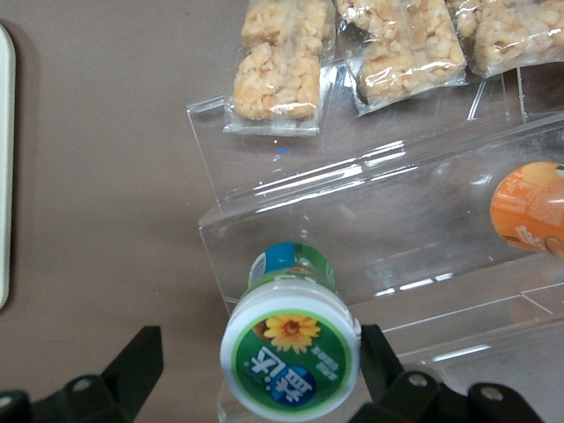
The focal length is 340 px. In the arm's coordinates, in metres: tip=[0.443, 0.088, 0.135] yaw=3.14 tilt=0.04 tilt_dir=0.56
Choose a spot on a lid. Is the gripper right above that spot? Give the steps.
Lid: pixel (291, 361)
Where the gripper would land: (264, 328)
Error right in the image ≈ 0.012 m
Error up in the image ≈ 0.000 m
Image right, in the arm's axes = (cos(yaw), sin(yaw)) = (cos(3.14), sin(3.14)) = (-1.000, 0.002)
Image up, in the arm's axes = (-sin(yaw), cos(yaw)) = (-0.002, -1.000)
Move = error right · image right + error up · image up = 0.012 · (-1.000, 0.002) + 0.000 · (-0.002, -1.000) = (-0.012, 0.000) m
Target = tip + move = (0.443, 0.088) + (-0.012, 0.000) = (0.431, 0.088) m
Distance to move = √((-0.012)² + 0.000²) = 0.012 m
Lined up (within 0.02 m)? 0.012 < 0.02, so yes
